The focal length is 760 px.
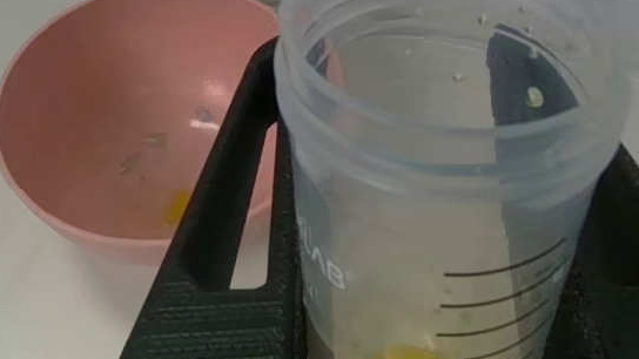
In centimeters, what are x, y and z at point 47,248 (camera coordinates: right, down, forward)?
(-14.0, 3.4, 40.3)

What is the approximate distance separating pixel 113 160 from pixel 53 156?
0.037 meters

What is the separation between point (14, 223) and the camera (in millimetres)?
410

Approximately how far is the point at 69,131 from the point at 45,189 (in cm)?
4.2

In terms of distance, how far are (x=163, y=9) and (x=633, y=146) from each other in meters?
0.280

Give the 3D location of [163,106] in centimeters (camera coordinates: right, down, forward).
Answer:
(-8.6, -4.1, 42.0)

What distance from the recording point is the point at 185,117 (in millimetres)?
422

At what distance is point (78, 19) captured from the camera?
37.3 cm

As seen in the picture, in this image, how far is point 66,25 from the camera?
0.370 metres

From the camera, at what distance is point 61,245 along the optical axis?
404 mm

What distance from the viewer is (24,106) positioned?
0.357 meters

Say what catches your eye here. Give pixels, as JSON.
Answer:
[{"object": "tube", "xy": [449, 215]}]

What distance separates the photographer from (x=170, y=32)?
0.402 metres

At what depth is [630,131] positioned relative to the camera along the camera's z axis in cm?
44.7
